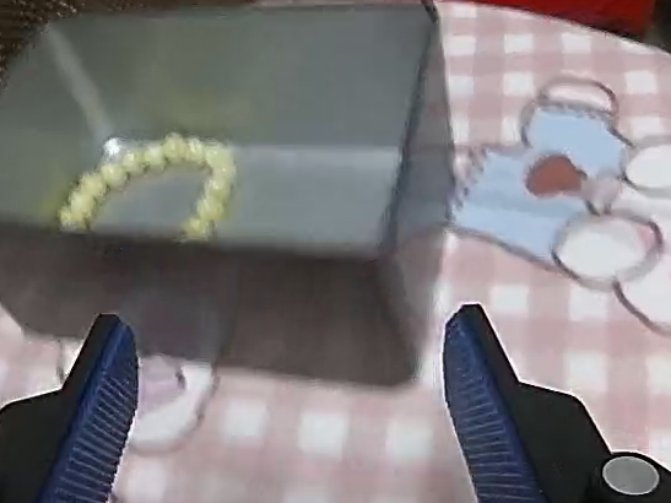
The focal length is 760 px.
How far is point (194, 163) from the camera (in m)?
0.289
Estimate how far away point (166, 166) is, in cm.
29.1
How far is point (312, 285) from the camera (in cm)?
17.9
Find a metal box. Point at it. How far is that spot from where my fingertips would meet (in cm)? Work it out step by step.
Where the fingertips would meet: at (287, 362), depth ≈ 12.9 cm
Metal box: at (319, 269), depth ≈ 17.4 cm
Forward = object depth - fingertip depth = 17.4 - 12.9 = 4.5 cm
Right of the fingertips ≈ 0.8 cm
Down from the fingertips ≈ -1.0 cm
Straight-line distance = √(forward² + right² + down²) = √(4.5² + 0.8² + (-1.0)²) = 4.7 cm
